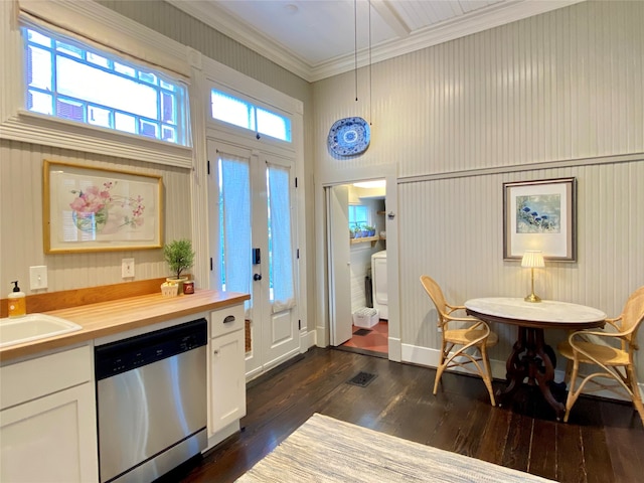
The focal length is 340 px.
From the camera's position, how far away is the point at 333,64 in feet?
12.9

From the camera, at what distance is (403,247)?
144 inches

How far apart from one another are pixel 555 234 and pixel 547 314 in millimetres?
782

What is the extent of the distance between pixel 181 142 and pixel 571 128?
3219mm

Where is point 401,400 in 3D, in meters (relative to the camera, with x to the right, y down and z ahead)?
(0.67, 1.33, 2.82)

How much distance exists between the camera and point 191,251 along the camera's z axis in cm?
271

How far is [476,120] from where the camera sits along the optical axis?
323cm

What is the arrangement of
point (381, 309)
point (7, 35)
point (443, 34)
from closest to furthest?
point (7, 35) < point (443, 34) < point (381, 309)

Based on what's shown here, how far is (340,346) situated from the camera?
4.21 metres

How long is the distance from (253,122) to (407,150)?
1623 millimetres

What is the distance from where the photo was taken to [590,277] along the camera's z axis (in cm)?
279

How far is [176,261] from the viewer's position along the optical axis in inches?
98.3

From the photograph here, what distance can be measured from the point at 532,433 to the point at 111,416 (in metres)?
2.62

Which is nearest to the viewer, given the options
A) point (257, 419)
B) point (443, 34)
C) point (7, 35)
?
point (7, 35)

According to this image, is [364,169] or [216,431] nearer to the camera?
[216,431]

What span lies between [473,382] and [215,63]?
12.1 feet

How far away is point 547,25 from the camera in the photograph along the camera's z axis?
9.50 ft

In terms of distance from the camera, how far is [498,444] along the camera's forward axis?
87.3 inches

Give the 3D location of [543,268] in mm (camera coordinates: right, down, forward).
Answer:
(1950, 234, 2971)

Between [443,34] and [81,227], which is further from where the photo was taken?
[443,34]

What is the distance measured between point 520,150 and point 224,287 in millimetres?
2927

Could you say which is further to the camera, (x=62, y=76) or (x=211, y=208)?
(x=211, y=208)

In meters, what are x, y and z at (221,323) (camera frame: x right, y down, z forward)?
(-0.67, 0.55, 2.26)
